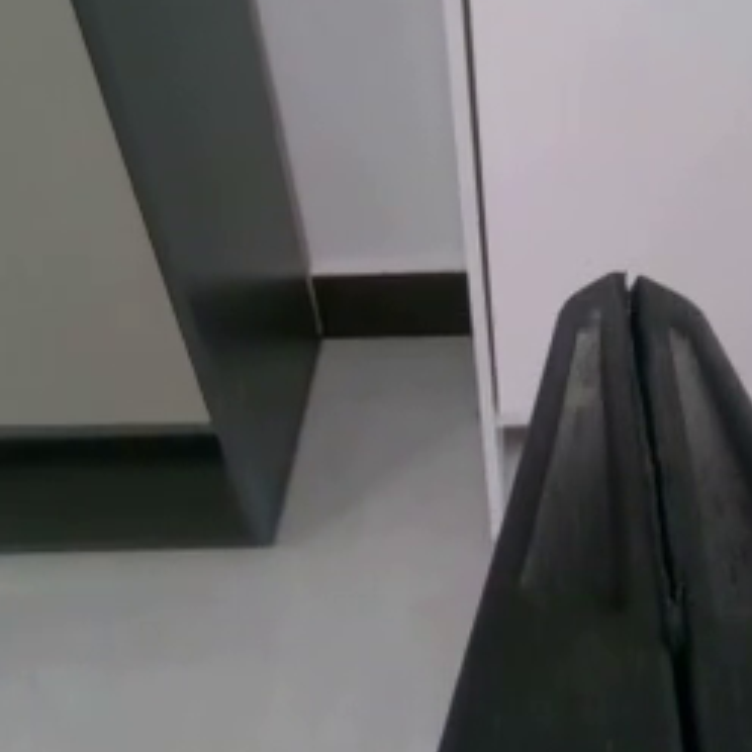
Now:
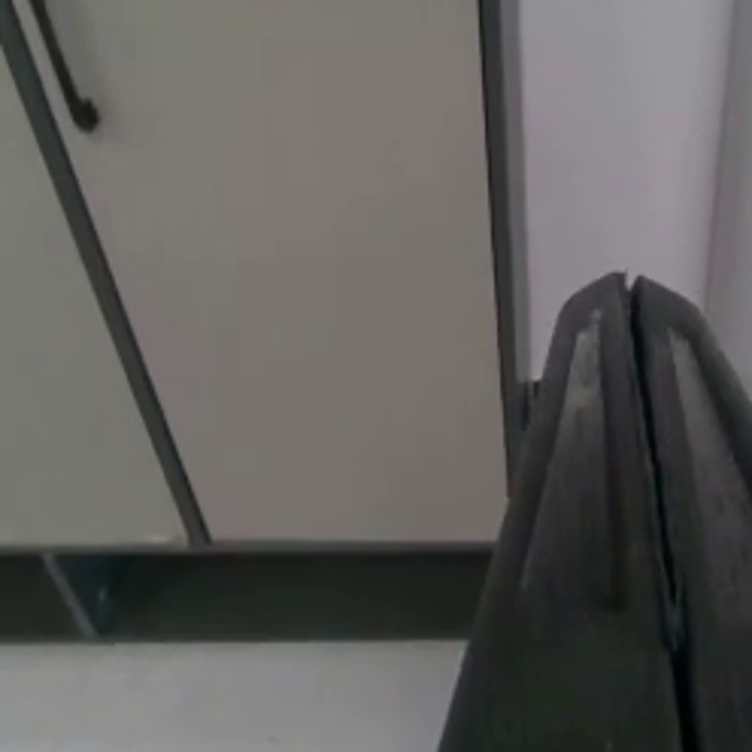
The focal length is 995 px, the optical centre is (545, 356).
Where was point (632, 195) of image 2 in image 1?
[381, 59]
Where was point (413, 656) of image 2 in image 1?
[130, 569]
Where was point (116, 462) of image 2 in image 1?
out of view
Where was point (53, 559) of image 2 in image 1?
out of view
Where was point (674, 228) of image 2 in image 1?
[435, 98]
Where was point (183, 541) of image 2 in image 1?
out of view
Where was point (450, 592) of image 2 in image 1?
[176, 499]
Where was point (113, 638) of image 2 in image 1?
out of view
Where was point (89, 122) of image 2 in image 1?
out of view
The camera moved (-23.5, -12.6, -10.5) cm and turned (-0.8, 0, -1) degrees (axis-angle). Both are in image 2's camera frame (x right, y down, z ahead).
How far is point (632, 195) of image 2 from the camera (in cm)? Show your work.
In image 1: (381, 59)
Lens distortion: small
Without the rotation = (381, 59) rotated by (0.8, 0, 1) degrees = (386, 41)
Parallax in x = 386 - 632 = -246 px
Pixels from centre = 386 - 545 = -159 px
Depth = (focal length × move right - pixels from centre × move ahead) / parallax = (995 × (-23.5) - (-159) × (-10.5)) / (-246) = (-23382.5 - 1669.5) / (-246) = -25052 / (-246) = 101.8 cm
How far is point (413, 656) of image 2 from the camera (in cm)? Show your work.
In image 1: (130, 569)
Lens distortion: small
Without the rotation = (130, 569) rotated by (0.8, 0, 1) degrees = (128, 547)
Parallax in x = 128 - 413 = -285 px
Pixels from centre = 128 - 545 = -417 px
Depth = (focal length × move right - pixels from centre × move ahead) / parallax = (995 × (-23.5) - (-417) × (-10.5)) / (-285) = (-23382.5 - 4378.5) / (-285) = -27761 / (-285) = 97.4 cm
